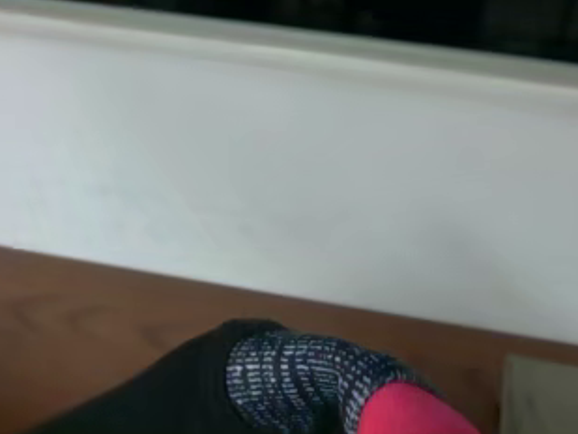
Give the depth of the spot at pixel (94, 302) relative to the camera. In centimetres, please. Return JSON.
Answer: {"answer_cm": 88.8}
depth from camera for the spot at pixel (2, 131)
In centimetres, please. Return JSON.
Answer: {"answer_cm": 83.0}
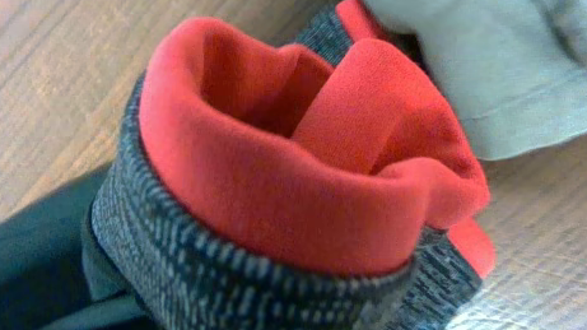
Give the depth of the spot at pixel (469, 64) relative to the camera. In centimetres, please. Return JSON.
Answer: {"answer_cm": 12.2}
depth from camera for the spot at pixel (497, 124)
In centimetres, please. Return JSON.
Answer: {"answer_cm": 12.4}
